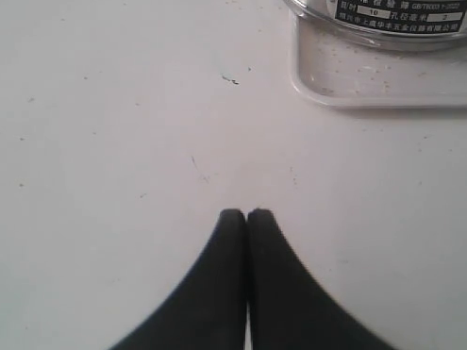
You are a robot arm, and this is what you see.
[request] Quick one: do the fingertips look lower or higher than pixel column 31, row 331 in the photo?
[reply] higher
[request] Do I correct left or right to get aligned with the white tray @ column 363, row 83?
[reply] right
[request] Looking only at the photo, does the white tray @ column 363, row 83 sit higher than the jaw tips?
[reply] yes
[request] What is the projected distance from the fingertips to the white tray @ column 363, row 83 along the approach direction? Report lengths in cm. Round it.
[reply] 19 centimeters
